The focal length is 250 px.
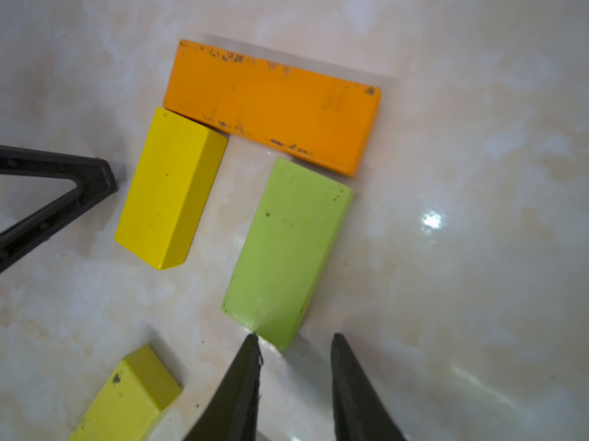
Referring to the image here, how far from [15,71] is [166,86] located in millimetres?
125

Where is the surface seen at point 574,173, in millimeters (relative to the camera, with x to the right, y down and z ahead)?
(89, -14, 76)

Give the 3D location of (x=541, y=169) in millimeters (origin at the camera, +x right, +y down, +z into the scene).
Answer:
(81, -16, 78)

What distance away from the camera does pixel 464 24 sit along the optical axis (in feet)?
0.28

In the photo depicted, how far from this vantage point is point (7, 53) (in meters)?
0.16

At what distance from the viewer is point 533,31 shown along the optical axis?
0.08 metres

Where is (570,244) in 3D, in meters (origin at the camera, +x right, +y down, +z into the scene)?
(0.087, 0.007, 0.076)

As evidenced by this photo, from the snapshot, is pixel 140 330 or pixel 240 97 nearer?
pixel 240 97

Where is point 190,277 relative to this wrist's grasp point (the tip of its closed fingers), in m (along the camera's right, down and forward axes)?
(-0.052, -0.023, 0.023)

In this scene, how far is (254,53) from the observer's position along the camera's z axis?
0.11m

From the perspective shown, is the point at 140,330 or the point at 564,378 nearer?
the point at 564,378

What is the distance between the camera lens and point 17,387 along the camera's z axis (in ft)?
0.52

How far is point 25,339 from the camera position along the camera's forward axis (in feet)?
0.51

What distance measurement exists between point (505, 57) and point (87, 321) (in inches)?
8.71

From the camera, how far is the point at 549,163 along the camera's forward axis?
0.255ft

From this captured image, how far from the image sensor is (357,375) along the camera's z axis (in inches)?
2.90

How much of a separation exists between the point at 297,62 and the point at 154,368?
0.14 meters

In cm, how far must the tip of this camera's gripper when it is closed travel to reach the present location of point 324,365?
1.1

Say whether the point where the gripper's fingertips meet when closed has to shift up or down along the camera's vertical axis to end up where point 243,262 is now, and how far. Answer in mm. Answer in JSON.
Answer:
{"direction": "up", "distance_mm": 33}

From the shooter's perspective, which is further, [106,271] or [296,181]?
[106,271]

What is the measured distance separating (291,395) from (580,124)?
5.35 inches

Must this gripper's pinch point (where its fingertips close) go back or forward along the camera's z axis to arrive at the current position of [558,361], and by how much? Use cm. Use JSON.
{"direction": "back", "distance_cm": 1.9}

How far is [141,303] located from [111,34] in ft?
0.45

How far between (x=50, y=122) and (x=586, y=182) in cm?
25.4

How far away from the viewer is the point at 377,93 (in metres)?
0.08
